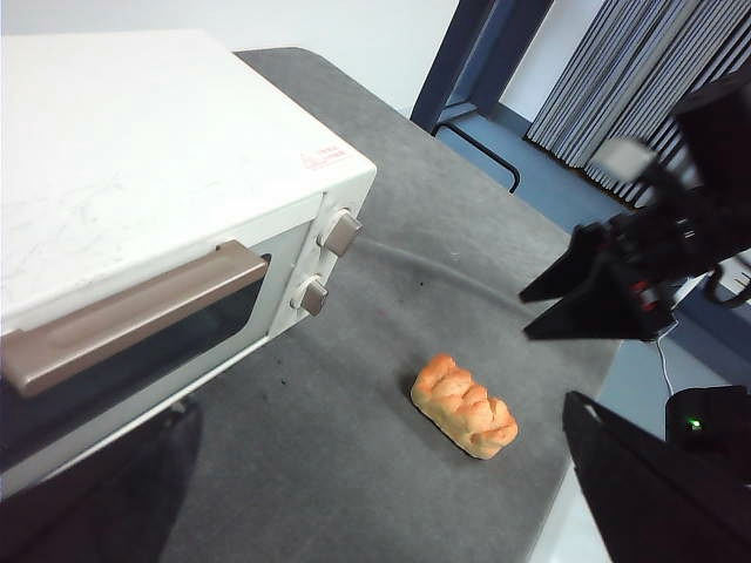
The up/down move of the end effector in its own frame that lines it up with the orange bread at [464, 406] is 20.9 cm down.
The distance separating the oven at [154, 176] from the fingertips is 23.3 cm.
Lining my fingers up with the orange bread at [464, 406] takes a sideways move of 7.3 cm right.
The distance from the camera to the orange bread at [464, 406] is 49.2 cm.
